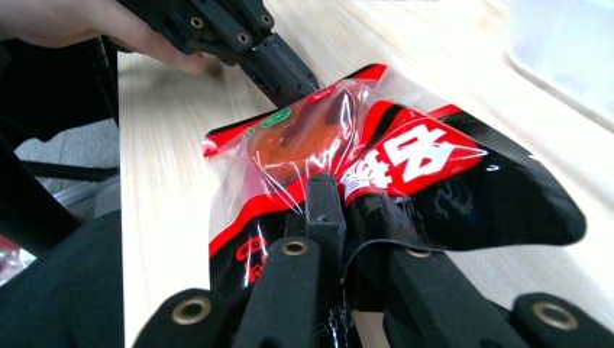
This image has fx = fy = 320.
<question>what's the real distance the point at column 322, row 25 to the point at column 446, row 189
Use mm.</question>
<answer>193 mm</answer>
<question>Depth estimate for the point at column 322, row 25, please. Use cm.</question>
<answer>23.5 cm</answer>
